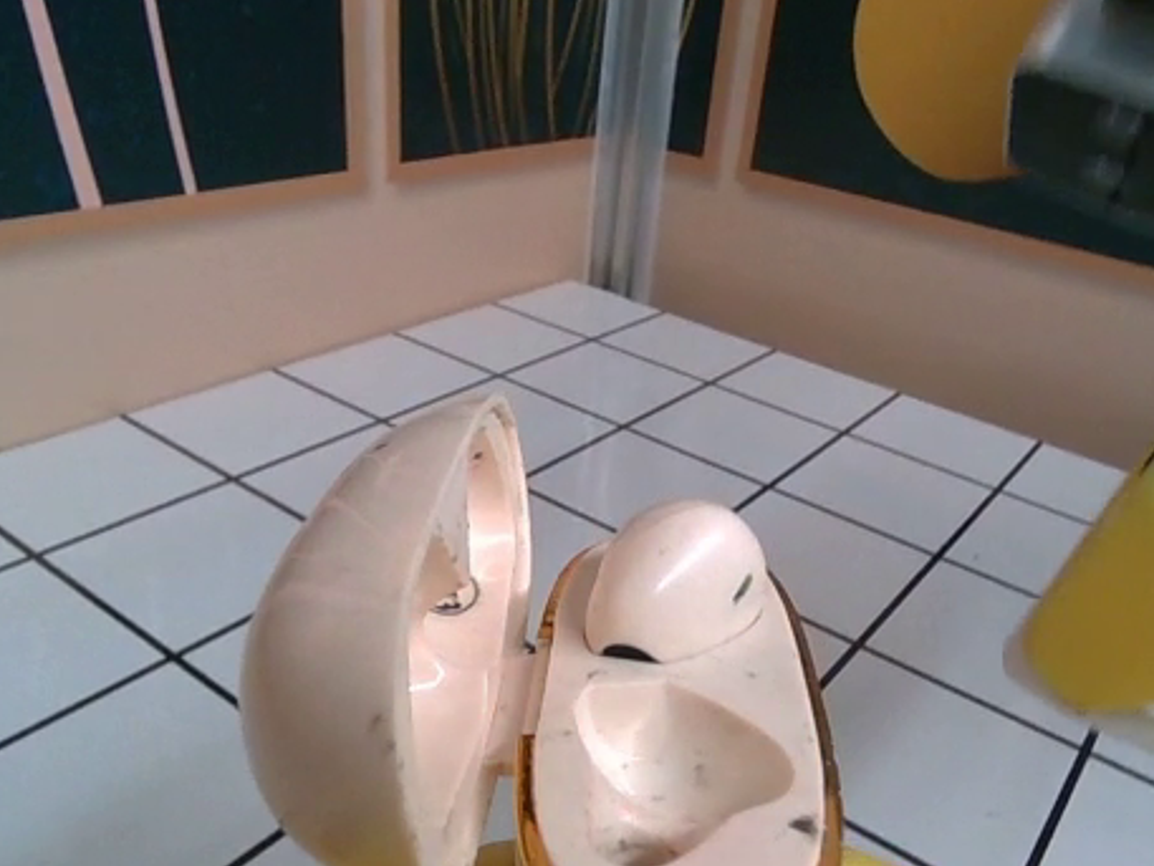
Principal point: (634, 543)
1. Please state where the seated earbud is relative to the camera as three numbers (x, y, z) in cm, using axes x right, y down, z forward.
(0.4, 0.4, 8.2)
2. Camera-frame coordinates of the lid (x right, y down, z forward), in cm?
(-1.5, 0.8, 5.8)
